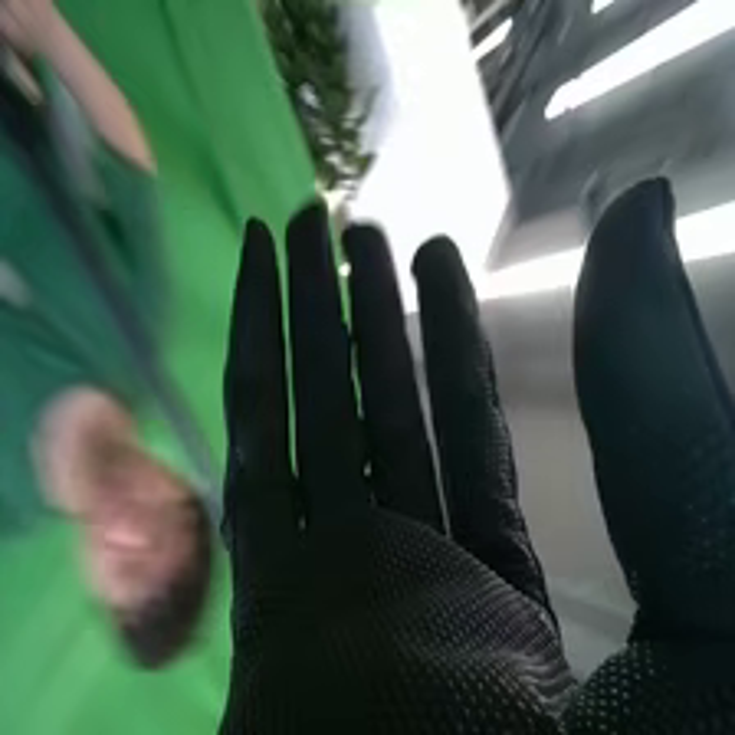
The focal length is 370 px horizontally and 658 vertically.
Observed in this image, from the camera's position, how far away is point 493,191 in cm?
358.8
